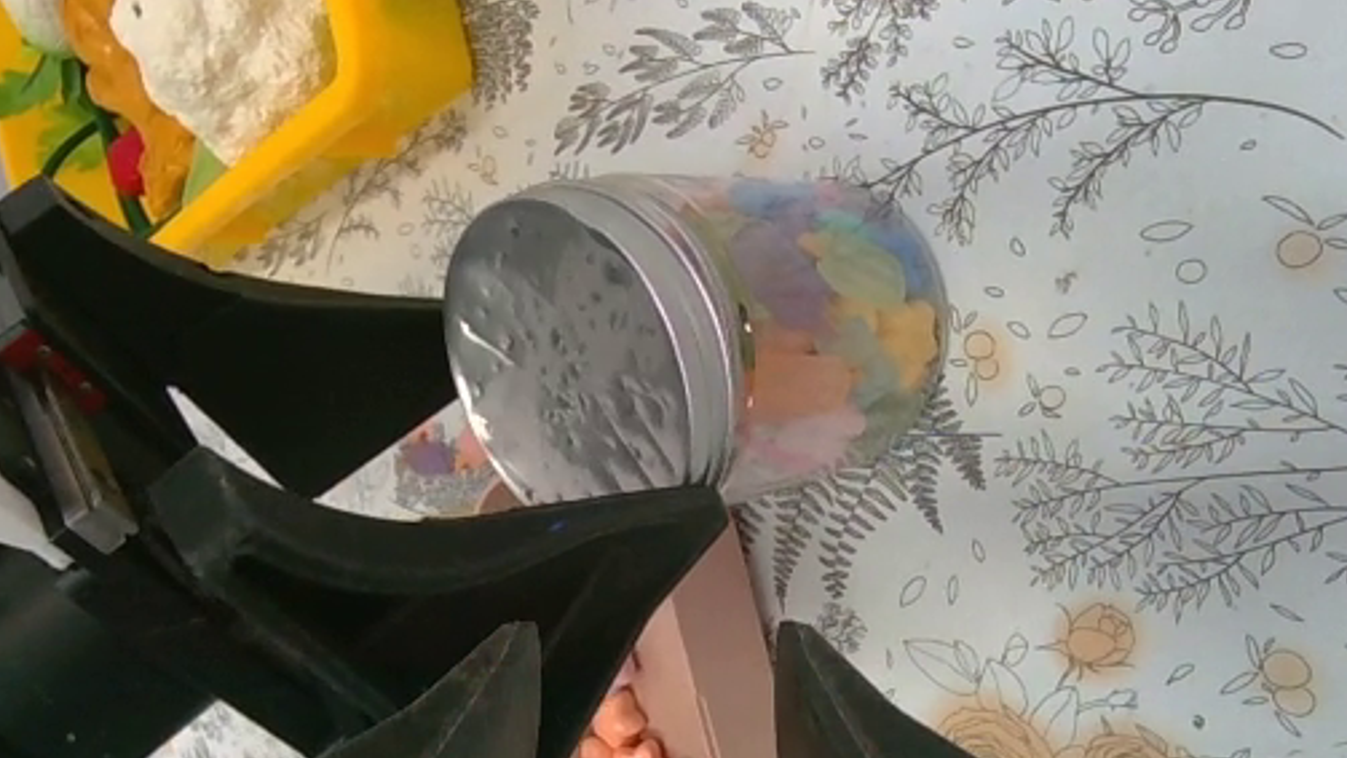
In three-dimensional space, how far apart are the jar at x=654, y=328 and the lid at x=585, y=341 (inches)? 0.9 inches
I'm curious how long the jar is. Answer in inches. 5.1 inches
